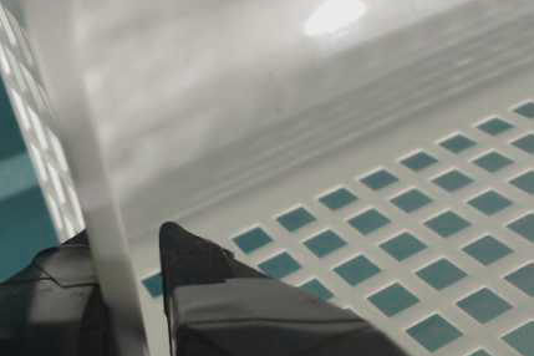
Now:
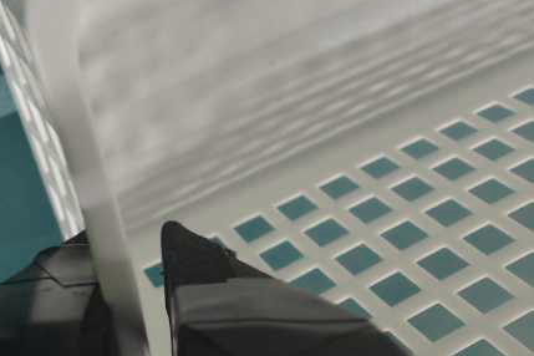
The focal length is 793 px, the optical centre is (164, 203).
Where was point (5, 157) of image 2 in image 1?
[26, 224]
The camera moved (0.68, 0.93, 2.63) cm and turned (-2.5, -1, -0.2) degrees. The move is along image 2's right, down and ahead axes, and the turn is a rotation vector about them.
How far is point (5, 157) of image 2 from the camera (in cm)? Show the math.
Match in image 1: (26, 224)
Lens distortion: small
With the camera's turn undone = (26, 224) rotated by (2.5, 1, 0.2) degrees = (40, 189)
Shift in x = 40 − 5 = 35 px
Pixels from centre = 40 − 164 = -124 px
Depth = (focal length × move right − pixels from centre × move ahead) ÷ shift = (793 × 0.68 − (-124) × 2.63) ÷ 35 = (539.24 − (-326.12)) ÷ 35 = 865.36 ÷ 35 = 24.7 cm
